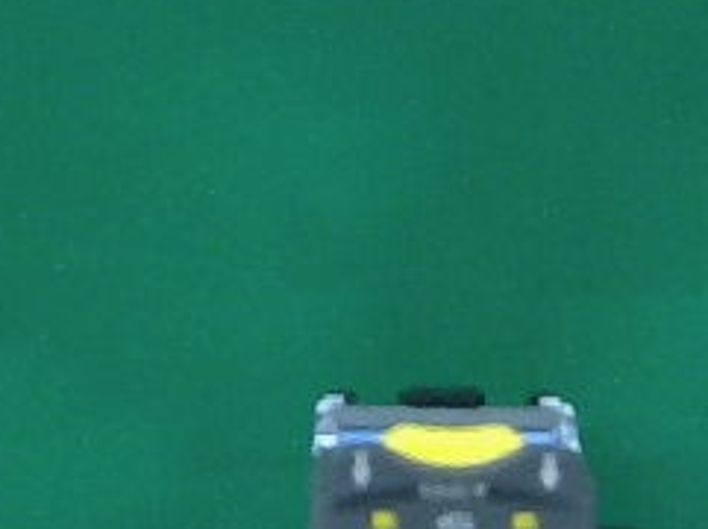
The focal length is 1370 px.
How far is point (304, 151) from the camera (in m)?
0.180
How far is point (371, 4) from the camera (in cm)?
17.9
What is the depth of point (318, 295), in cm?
18.3
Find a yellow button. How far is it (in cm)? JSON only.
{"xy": [480, 445], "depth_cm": 15.4}
